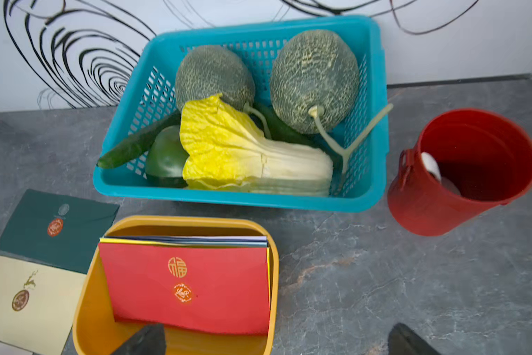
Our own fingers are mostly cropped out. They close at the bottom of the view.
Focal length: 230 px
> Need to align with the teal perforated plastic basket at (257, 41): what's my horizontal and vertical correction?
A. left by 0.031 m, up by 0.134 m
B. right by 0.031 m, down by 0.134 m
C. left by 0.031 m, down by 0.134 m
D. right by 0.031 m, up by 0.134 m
A
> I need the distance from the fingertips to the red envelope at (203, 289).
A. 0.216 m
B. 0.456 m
A
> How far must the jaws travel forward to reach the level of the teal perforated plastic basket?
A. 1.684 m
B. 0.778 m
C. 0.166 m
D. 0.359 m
D
